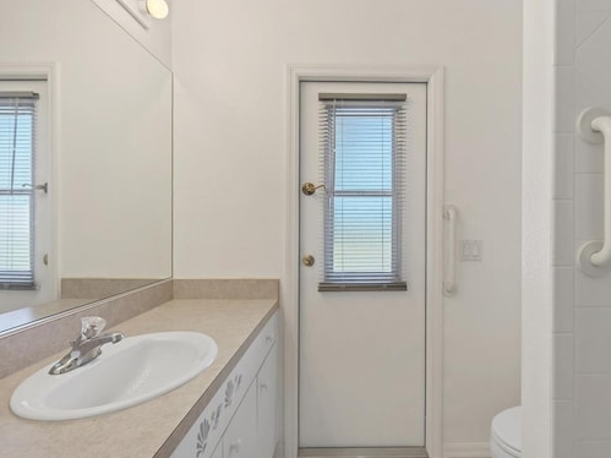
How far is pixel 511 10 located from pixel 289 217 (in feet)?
5.21

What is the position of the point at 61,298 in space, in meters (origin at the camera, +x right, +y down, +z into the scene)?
(-0.79, 0.23, 1.21)

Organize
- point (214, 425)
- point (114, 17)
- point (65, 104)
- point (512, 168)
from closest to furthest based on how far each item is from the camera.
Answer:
1. point (214, 425)
2. point (65, 104)
3. point (114, 17)
4. point (512, 168)

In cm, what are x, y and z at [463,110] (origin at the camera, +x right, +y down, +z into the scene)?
(83, -62, 175)

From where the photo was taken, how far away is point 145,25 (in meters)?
1.64

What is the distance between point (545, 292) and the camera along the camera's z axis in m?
0.75

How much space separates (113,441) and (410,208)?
62.3 inches

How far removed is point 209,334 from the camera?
4.12 ft

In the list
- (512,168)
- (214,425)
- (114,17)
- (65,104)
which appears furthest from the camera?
(512,168)

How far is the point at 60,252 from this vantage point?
122 cm

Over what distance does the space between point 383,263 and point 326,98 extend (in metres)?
0.94

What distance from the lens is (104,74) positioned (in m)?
1.43

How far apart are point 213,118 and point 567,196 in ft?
5.35

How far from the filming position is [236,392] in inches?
44.5

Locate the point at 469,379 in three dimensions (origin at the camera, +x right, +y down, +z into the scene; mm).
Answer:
(872, 794, 1765)

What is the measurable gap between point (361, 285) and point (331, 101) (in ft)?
3.31

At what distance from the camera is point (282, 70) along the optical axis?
71.4 inches

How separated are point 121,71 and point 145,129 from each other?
0.82 ft

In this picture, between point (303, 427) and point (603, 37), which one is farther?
point (303, 427)

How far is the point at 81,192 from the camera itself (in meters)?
1.31

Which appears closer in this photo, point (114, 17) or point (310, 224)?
point (114, 17)

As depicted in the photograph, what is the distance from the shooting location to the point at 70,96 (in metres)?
1.25

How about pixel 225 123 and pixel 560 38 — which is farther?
pixel 225 123
